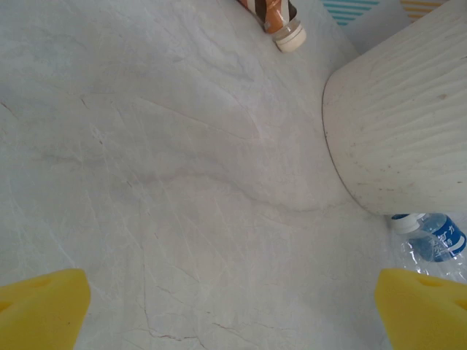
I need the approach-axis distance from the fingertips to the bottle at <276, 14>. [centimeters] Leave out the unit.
26.4
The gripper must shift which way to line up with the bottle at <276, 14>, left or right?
right
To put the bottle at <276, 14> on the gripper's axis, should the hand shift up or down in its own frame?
up
